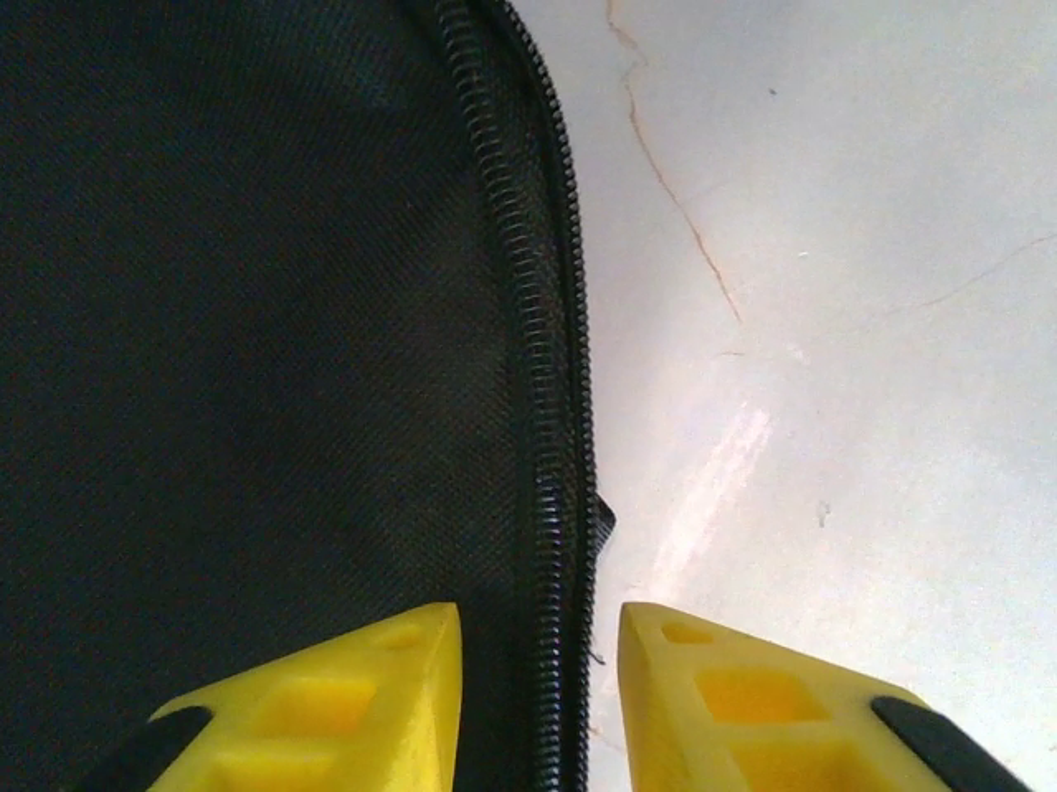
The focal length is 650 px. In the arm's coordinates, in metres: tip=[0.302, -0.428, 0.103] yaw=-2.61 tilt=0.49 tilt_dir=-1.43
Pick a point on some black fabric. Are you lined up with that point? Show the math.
Black fabric: at (248, 330)
Spot straight below the gripper: (536, 630)
Offset right in the picture ~ -0.055 m
Offset up in the picture ~ 0.051 m
Picture right, in the arm's axes = (cos(yaw), sin(yaw)) = (cos(-2.61), sin(-2.61)) = (-0.862, -0.507)
Picture up, in the arm's axes = (-sin(yaw), cos(yaw)) = (0.507, -0.862)
Move = offset right * picture right + offset up * picture up = -0.055 * (-0.862, -0.507) + 0.051 * (0.507, -0.862) = (0.073, -0.016) m
Target = tip + move = (0.302, -0.428) + (0.073, -0.016) = (0.375, -0.444) m
Distance to move = sqrt(0.073**2 + (-0.016)**2) = 0.075 m
Lined up (within 0.02 m)? 0.075 >= 0.02, so no
